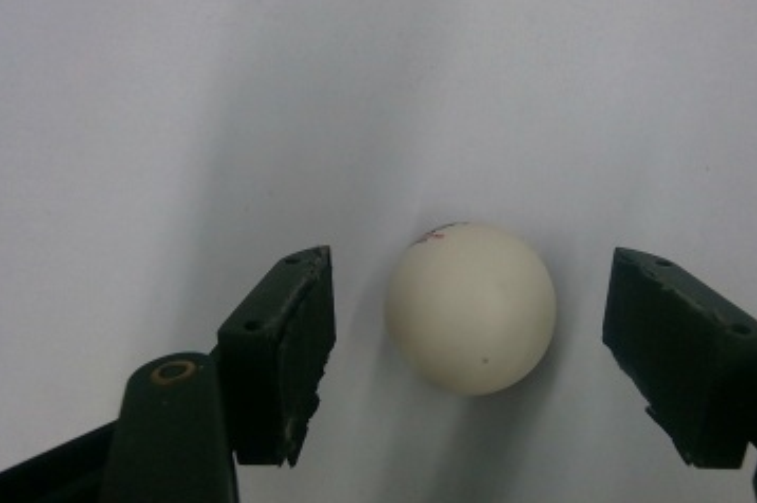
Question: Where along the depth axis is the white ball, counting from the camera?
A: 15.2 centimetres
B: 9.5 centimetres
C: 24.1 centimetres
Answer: B

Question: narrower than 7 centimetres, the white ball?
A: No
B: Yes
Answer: B

